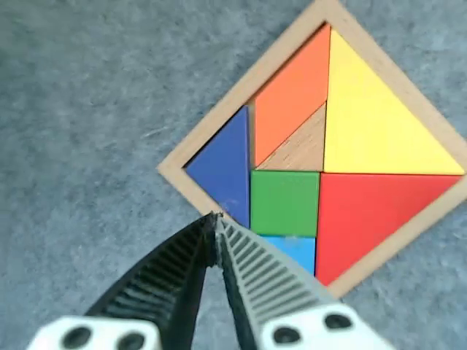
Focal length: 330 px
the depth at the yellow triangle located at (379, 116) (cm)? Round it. It's about 16 centimeters away.
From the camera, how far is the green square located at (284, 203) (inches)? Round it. Around 7 inches.
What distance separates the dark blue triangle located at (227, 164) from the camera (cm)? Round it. Close to 18 centimeters.
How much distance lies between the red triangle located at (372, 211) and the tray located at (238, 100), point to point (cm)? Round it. 9 centimeters
